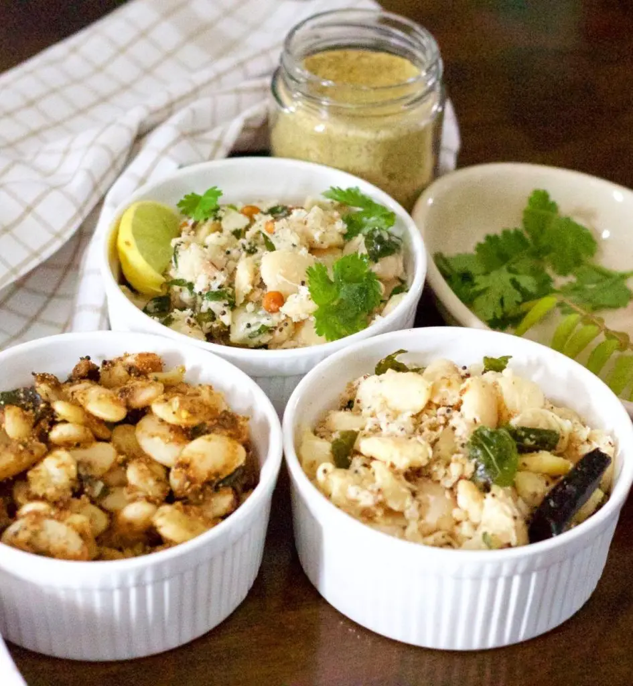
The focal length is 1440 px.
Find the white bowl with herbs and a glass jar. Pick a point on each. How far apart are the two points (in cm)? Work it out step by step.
White bowl with herbs: at (263, 264), depth ≈ 42.4 cm
Glass jar: at (361, 98), depth ≈ 46.3 cm
Difference across the image ≈ 6.3 cm
Depth difference = 46.3 - 42.4 = 3.9 cm
Straight-line distance = √(difference across the image² + depth difference²) = √(6.3² + 3.9²) = 7.4 cm
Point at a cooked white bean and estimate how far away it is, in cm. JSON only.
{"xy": [205, 463], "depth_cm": 36.2}
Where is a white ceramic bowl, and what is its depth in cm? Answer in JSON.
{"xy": [252, 190], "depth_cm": 47.2}
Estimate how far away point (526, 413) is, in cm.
38.0
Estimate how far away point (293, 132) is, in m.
0.473
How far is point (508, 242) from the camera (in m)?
0.492
